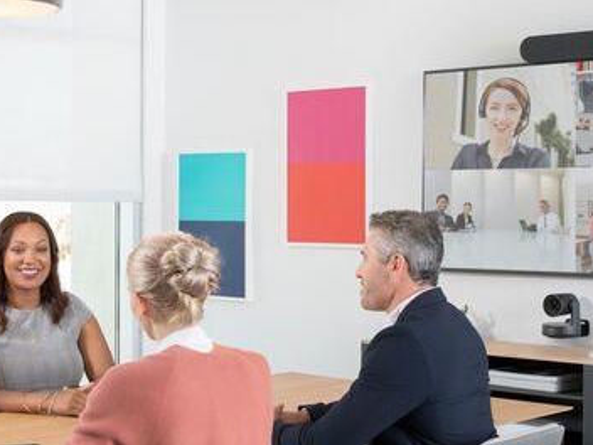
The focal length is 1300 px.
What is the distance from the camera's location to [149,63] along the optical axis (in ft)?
23.0

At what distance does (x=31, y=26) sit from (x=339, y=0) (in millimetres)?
1570

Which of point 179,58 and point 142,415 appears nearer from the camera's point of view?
point 142,415

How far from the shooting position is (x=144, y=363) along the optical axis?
9.08ft

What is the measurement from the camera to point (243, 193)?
6.60 meters

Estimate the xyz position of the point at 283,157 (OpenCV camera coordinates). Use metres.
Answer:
(-0.06, -0.32, 6.39)

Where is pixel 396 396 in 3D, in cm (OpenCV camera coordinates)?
(25, 44, 326)

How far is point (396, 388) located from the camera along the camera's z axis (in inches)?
129

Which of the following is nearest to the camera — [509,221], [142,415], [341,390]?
[142,415]

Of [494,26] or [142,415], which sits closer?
[142,415]

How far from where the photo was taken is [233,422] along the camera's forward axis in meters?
2.84

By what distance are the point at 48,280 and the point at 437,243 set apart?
146 centimetres

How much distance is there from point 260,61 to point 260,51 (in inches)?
2.0

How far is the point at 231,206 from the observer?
21.8 ft

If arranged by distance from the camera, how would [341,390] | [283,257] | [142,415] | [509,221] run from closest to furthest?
[142,415], [341,390], [509,221], [283,257]

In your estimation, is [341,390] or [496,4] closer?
[341,390]

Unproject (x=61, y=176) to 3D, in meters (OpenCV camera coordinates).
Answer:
(-1.20, -0.24, 6.67)

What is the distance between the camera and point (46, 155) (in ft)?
21.7

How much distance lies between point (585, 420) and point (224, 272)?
248 centimetres

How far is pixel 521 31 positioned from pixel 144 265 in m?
2.96

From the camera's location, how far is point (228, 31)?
6676 millimetres

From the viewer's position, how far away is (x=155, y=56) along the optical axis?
7.02 meters

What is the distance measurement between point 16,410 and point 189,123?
3.00 metres
